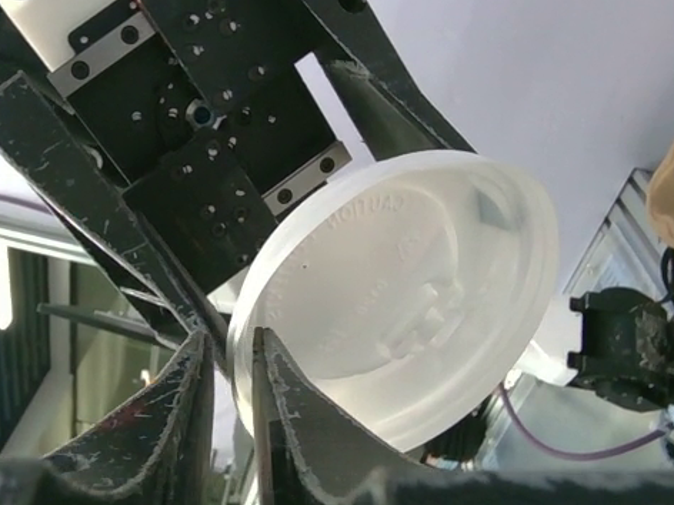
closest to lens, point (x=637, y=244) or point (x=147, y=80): Point (x=147, y=80)
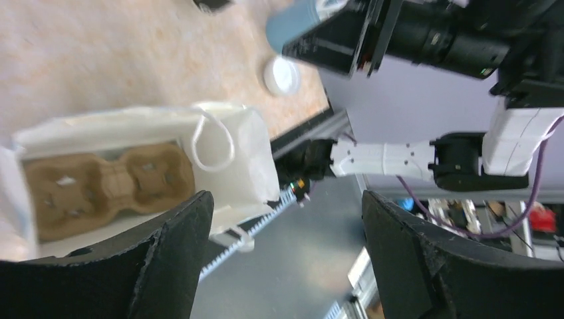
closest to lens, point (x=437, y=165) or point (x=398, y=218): Point (x=398, y=218)
